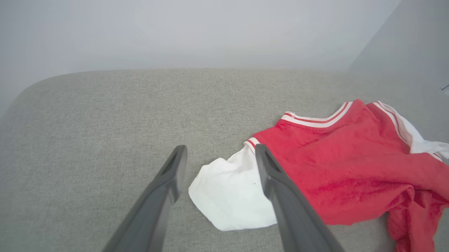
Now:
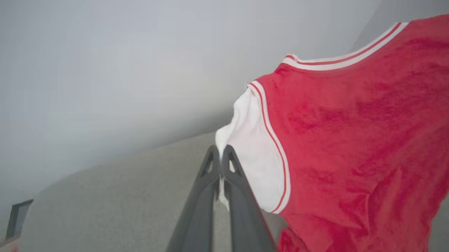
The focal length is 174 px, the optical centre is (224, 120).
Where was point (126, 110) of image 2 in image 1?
[143, 32]
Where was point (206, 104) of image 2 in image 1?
[223, 46]
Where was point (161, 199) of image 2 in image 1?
[172, 99]
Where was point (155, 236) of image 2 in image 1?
[161, 128]
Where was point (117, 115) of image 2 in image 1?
[133, 36]
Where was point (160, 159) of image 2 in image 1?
[174, 71]
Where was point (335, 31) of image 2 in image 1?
out of view
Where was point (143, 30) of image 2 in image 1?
out of view
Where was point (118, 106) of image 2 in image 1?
[135, 25]
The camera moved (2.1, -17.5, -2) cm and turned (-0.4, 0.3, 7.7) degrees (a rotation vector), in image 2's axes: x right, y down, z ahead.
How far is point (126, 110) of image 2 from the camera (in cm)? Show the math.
Same point in image 1: (143, 32)
Lens distortion: small
Corrected for the turn = (143, 32) rotated by (0.4, -0.3, -7.7) degrees = (130, 42)
Parallax in y = 42 - 110 = -68 px
Pixels from centre = 42 - 120 = -78 px
Depth = (focal length × move down - pixels from centre × move ahead) / parallax = (174 × (-17.5) - (-78) × (-2)) / (-68) = (-3045 - 156) / (-68) = -3201 / (-68) = 47.1 cm
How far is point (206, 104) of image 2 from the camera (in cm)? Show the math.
Same point in image 1: (223, 46)
Lens distortion: small
Corrected for the turn = (223, 46) rotated by (0.4, -0.3, -7.7) degrees = (212, 45)
Parallax in y = 45 - 104 = -59 px
Pixels from centre = 45 - 120 = -75 px
Depth = (focal length × move down - pixels from centre × move ahead) / parallax = (174 × (-17.5) - (-75) × (-2)) / (-59) = (-3045 - 150) / (-59) = -3195 / (-59) = 54.2 cm
